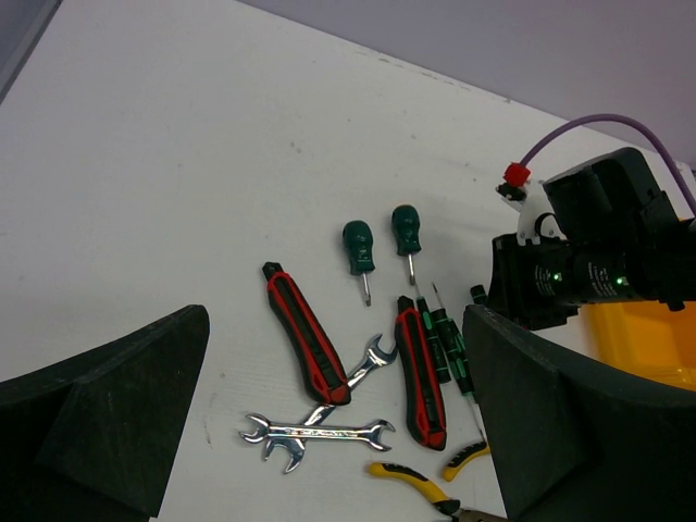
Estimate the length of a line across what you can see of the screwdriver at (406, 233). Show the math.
Physical size ≈ 9.3 cm
Edge pixels: (404, 204), (410, 283)
Size in pixels = √((410 − 404)² + (283 − 204)²) = 79 px
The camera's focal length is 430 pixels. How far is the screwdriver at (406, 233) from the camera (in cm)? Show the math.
Distance = focal length × physical size / size in pixels = 430 × 9.3 / 79 = 50.6 cm
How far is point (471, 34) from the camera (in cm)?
63.1
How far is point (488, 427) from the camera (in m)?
0.125
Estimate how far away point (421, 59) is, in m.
0.669
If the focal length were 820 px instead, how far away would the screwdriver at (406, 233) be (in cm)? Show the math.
Distance = focal length × physical size / size in pixels = 820 × 9.3 / 79 = 96.5 cm
